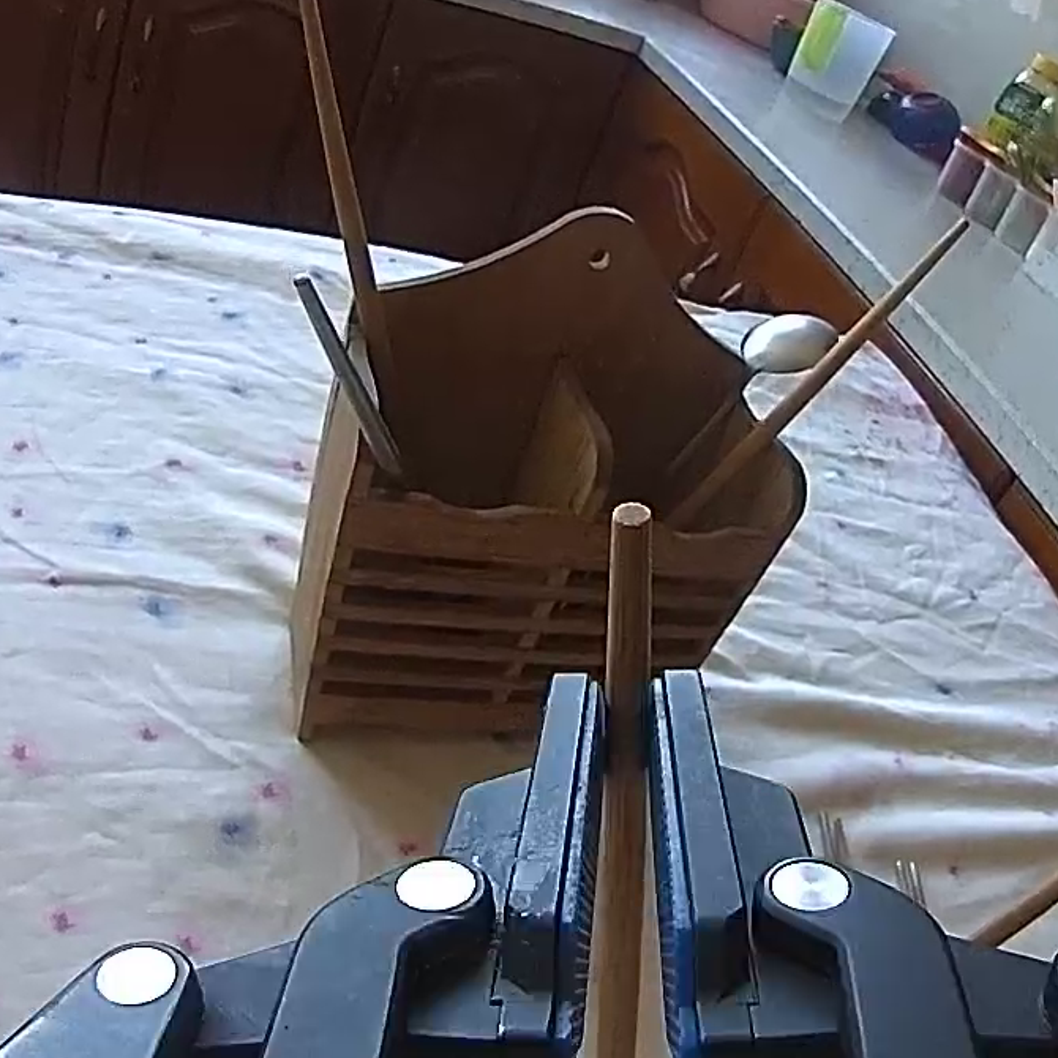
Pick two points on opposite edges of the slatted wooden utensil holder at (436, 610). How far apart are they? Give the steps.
True size: about 19.6 cm
Edges: (338, 727), (642, 240)
Size in the image = sqrt((642 - 338)^2 + (727 - 240)^2) = 574 px
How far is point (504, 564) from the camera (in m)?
0.295
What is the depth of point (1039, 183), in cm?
108.8
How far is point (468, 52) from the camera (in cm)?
127.4
